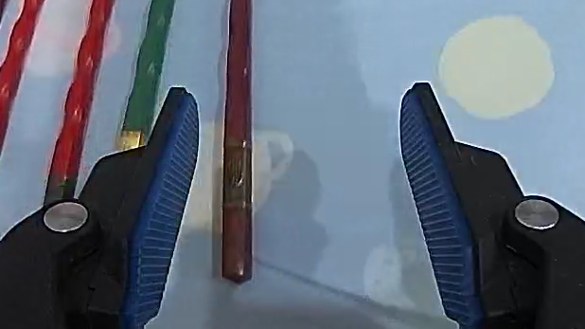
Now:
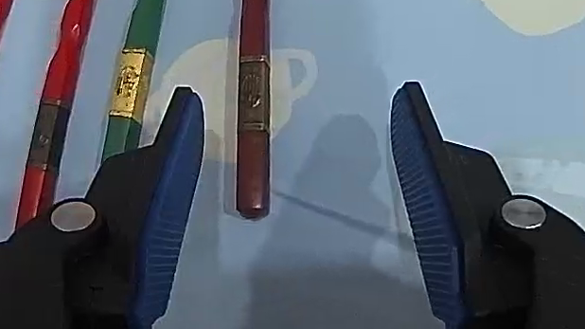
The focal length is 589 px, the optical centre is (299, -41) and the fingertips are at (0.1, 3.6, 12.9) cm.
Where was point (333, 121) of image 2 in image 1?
[308, 196]
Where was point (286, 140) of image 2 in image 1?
[266, 216]
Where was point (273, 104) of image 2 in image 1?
[254, 184]
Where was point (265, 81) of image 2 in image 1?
[247, 164]
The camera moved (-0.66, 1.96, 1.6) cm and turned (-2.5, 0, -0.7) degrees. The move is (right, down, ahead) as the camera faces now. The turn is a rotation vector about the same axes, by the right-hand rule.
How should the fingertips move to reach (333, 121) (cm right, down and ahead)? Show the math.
Same point in image 1: (308, 196)
Lens distortion: too large to triangulate
Depth by eye ≈ 14.0 cm
Right of the camera = (x - centre x) × depth / focal length = (333 - 299) × 14.0 / 589 = 0.8 cm
Down from the camera = (y - centre y) × depth / focal length = (121 - (-41)) × 14.0 / 589 = 3.9 cm
From the fingertips = (right, down, depth) - fingertips = (0.8, 3.9, 14.0) - (0.1, 3.6, 12.9) = (0.7, 0.3, 1.1) cm
Would the fingertips close on that exact spot? maybe
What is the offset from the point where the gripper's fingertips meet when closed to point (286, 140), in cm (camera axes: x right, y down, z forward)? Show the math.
Same point in image 1: (266, 216)
Lens distortion: too large to triangulate
Depth by eye ≈ 13.9 cm
Right of the camera = (x - centre x) × depth / focal length = (286 - 299) × 13.9 / 589 = -0.3 cm
Down from the camera = (y - centre y) × depth / focal length = (140 - (-41)) × 13.9 / 589 = 4.3 cm
From the fingertips = (right, down, depth) - fingertips = (-0.3, 4.3, 13.9) - (0.1, 3.6, 12.9) = (-0.4, 0.7, 1.0) cm
Would the fingertips close on that exact spot? maybe
